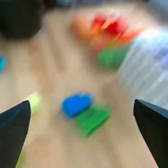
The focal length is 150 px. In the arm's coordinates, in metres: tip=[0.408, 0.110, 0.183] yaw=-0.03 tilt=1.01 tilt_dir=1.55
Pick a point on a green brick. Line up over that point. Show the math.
Green brick: at (92, 120)
Going straight down, the gripper lands at: (79, 161)
Error right in the picture ≈ 0.024 m
Error up in the picture ≈ 0.063 m
Picture right, in the arm's axes = (cos(yaw), sin(yaw)) = (cos(-0.03), sin(-0.03)) = (1.000, -0.030)
Picture up, in the arm's axes = (-sin(yaw), cos(yaw)) = (0.030, 1.000)
Move = error right · picture right + error up · picture up = 0.024 · (1.000, -0.030) + 0.063 · (0.030, 1.000) = (0.026, 0.062) m
Goal = tip + move = (0.408, 0.110) + (0.026, 0.062) = (0.434, 0.172) m
Length of the move = √(0.026² + 0.062²) = 0.067 m
Lined up before moving (within 0.02 m)? 0.067 ≥ 0.02, so no
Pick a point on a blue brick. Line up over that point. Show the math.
Blue brick: at (76, 105)
Going straight down, the gripper lands at: (79, 161)
Error right in the picture ≈ -0.005 m
Error up in the picture ≈ 0.094 m
Picture right, in the arm's axes = (cos(yaw), sin(yaw)) = (cos(-0.03), sin(-0.03)) = (1.000, -0.030)
Picture up, in the arm's axes = (-sin(yaw), cos(yaw)) = (0.030, 1.000)
Move = error right · picture right + error up · picture up = -0.005 · (1.000, -0.030) + 0.094 · (0.030, 1.000) = (-0.002, 0.094) m
Goal = tip + move = (0.408, 0.110) + (-0.002, 0.094) = (0.406, 0.204) m
Length of the move = √((-0.002)² + 0.094²) = 0.094 m
Lined up before moving (within 0.02 m)? 0.094 ≥ 0.02, so no
